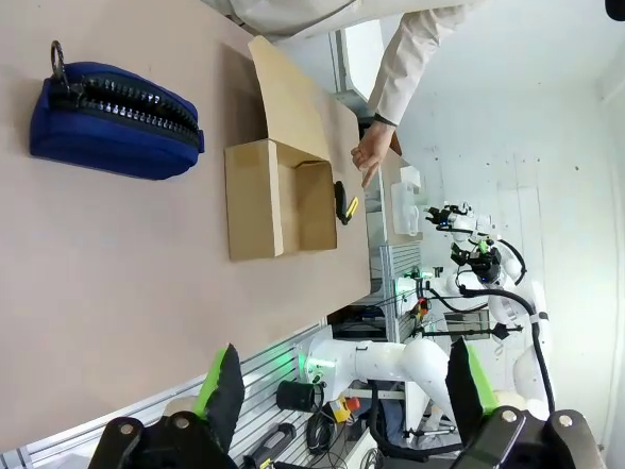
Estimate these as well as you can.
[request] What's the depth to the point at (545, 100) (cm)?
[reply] 289.1
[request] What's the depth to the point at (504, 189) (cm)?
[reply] 317.4
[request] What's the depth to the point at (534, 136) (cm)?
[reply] 299.5
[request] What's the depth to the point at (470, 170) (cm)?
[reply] 329.6
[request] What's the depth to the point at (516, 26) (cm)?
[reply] 199.1
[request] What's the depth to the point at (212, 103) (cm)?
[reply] 58.3
